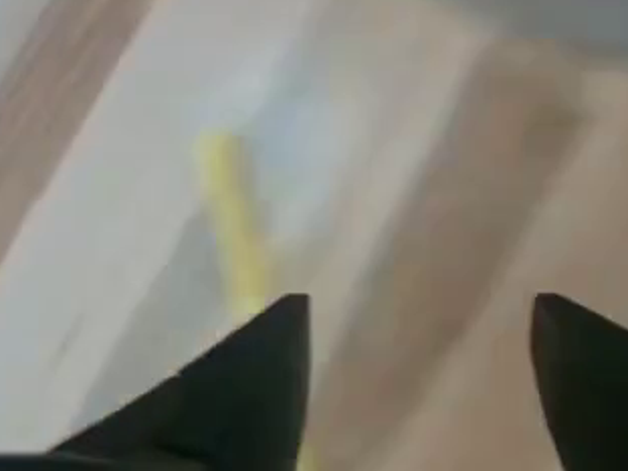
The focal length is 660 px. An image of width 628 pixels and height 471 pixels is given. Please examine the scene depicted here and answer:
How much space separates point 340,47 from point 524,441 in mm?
131

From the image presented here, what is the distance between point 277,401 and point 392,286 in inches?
4.62

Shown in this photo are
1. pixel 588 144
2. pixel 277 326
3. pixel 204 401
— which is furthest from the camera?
pixel 588 144

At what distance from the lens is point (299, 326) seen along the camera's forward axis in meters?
0.095

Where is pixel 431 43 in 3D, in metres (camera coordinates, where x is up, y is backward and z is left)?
(0.058, -0.196, -0.036)

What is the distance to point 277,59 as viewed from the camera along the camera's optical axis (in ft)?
0.658

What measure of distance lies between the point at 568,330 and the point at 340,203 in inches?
4.53

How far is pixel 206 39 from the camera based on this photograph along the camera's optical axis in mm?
203

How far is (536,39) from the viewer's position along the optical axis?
0.630 ft

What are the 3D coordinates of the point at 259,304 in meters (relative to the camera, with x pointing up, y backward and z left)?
(-0.021, -0.201, 0.016)

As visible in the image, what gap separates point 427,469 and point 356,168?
9.3 centimetres

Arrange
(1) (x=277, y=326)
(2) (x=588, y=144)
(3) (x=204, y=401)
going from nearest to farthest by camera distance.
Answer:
1. (3) (x=204, y=401)
2. (1) (x=277, y=326)
3. (2) (x=588, y=144)

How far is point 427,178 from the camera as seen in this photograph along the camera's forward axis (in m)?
0.196

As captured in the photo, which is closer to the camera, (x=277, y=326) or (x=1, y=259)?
(x=277, y=326)

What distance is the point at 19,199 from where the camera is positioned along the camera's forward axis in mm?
209

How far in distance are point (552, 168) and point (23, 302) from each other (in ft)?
0.547

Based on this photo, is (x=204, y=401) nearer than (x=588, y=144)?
Yes

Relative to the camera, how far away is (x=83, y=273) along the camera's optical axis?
0.207 m

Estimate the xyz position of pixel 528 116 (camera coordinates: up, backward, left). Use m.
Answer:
(0.036, -0.192, -0.065)

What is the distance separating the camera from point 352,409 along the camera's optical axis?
19.8 centimetres

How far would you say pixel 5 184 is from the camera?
8.25 inches

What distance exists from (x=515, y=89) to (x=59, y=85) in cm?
14.1
